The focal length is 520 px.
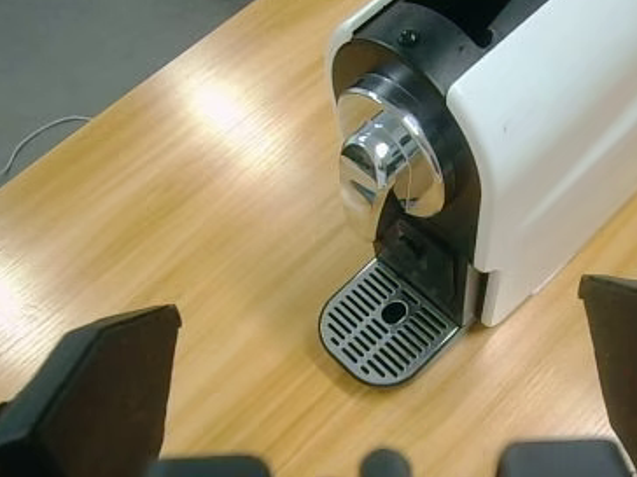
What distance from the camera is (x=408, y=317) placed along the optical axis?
352mm

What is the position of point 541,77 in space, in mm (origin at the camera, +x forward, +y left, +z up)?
(203, -84, 60)

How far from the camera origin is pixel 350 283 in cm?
37.6

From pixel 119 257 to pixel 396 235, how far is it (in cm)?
26.0

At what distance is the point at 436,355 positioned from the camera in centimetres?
33.5

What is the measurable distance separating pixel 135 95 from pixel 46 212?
5.69 inches

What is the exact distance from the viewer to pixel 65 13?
2.099m

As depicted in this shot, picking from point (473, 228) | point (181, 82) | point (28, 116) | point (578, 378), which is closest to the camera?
point (473, 228)

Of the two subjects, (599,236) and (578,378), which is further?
(599,236)

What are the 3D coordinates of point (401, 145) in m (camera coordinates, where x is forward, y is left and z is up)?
(0.218, -0.034, 0.037)

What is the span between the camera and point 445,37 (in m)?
0.203

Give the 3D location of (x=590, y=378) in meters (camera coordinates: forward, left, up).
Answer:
(0.326, -0.185, -0.093)

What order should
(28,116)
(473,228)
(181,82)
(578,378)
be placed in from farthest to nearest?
(28,116), (181,82), (578,378), (473,228)

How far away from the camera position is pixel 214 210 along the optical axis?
1.545ft

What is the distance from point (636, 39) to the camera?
224 mm

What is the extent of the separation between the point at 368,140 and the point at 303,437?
21.9 cm

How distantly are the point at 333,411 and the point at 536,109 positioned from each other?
23.7 cm

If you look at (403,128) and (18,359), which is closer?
(403,128)

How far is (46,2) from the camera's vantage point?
215.6cm

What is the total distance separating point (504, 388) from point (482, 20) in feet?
0.757

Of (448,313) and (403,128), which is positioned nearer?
(403,128)

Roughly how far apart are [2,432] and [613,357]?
0.365 feet

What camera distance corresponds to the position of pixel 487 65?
0.194 metres
